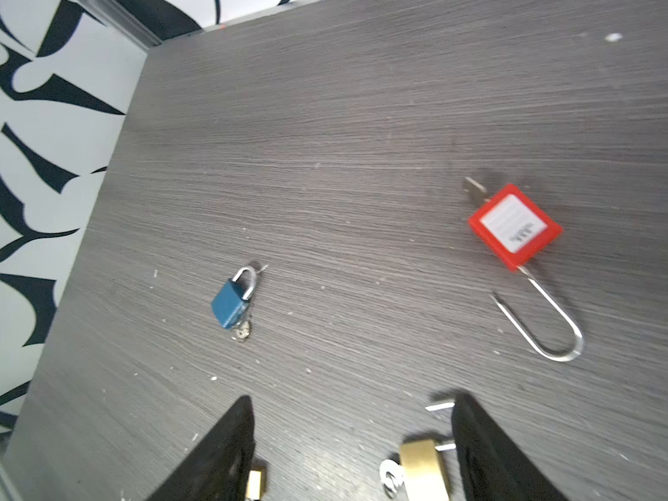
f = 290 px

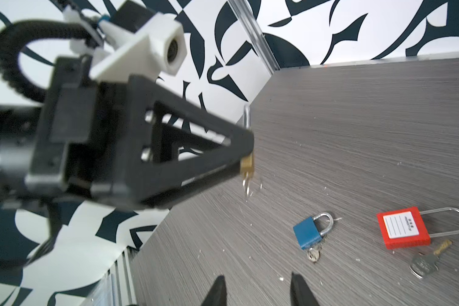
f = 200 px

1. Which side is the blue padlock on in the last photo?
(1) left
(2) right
(2) right
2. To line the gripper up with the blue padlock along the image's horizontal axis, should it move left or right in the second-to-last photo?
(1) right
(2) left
(2) left
